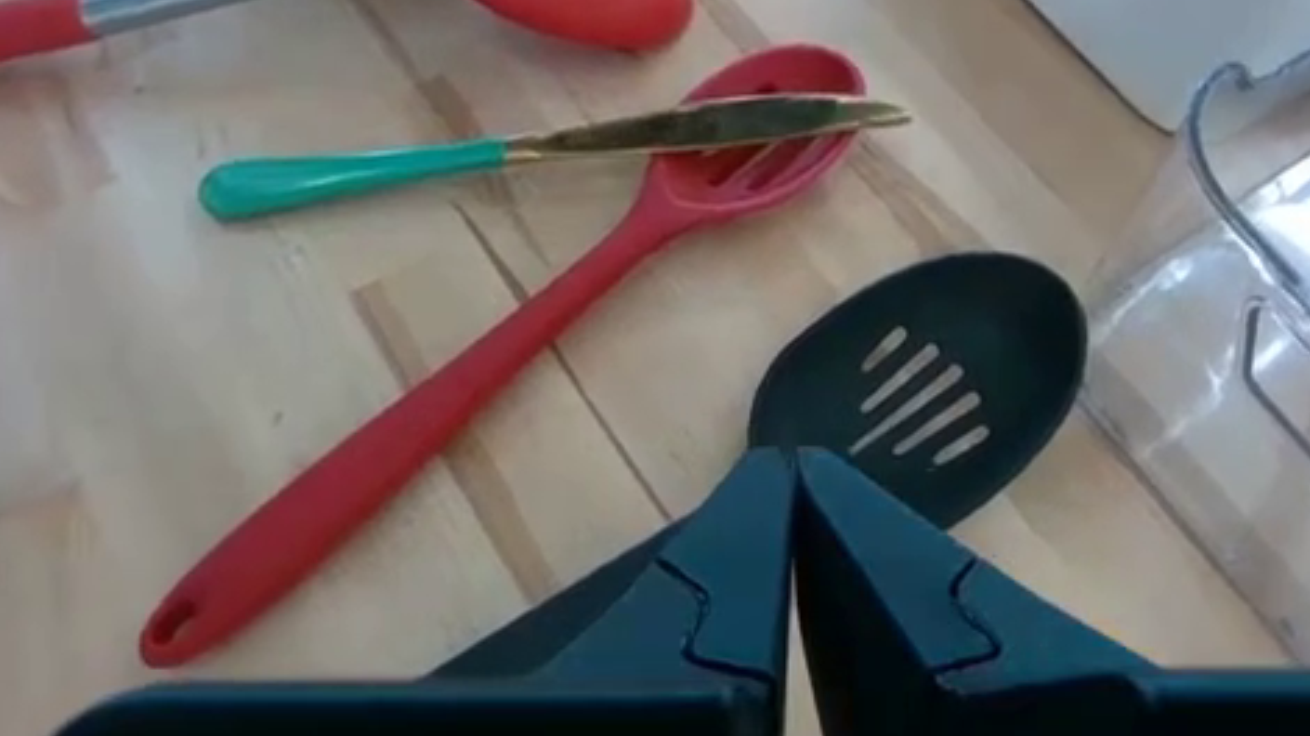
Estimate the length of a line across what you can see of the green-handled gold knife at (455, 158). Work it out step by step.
Physical size ≈ 21.7 cm
Endpoints: (199, 196), (866, 99)
Apparent size = √((866 − 199)² + (196 − 99)²) = 674 px
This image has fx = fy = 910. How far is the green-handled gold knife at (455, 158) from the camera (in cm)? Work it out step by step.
Depth = focal length × physical size / apparent size = 910 × 21.7 / 674 = 29.3 cm
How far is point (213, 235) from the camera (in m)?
0.289
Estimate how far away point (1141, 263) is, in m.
0.305
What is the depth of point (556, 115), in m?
0.318
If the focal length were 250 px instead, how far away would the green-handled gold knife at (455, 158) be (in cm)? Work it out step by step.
Depth = focal length × physical size / apparent size = 250 × 21.7 / 674 = 8.0 cm
